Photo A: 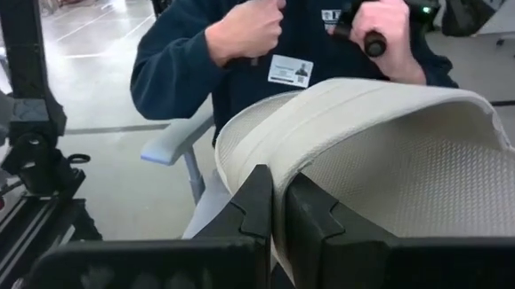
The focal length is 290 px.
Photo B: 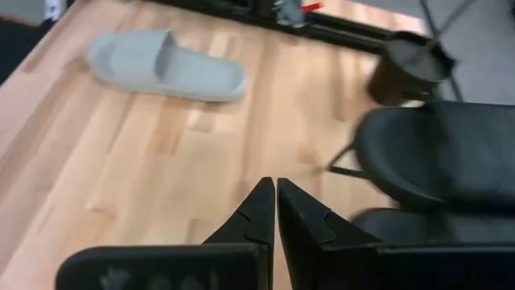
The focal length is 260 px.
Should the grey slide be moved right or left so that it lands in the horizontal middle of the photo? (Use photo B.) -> right
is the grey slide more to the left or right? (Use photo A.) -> right
